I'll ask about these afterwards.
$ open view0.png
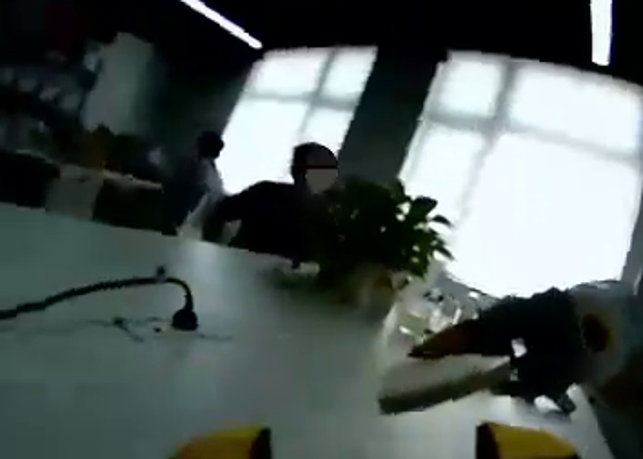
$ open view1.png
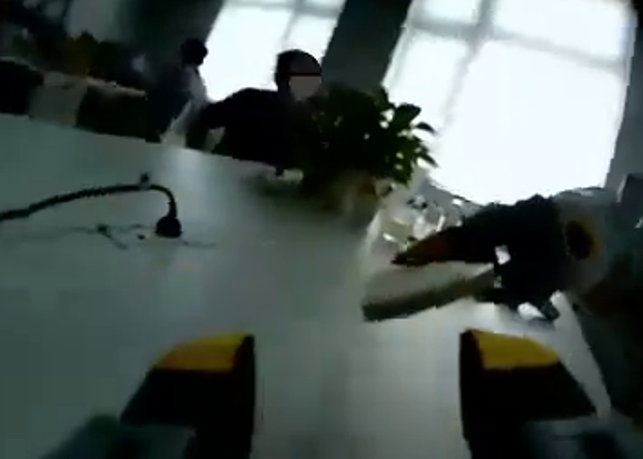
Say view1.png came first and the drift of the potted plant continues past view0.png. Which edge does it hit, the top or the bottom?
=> the bottom
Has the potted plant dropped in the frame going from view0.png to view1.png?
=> no
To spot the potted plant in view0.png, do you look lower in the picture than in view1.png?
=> yes
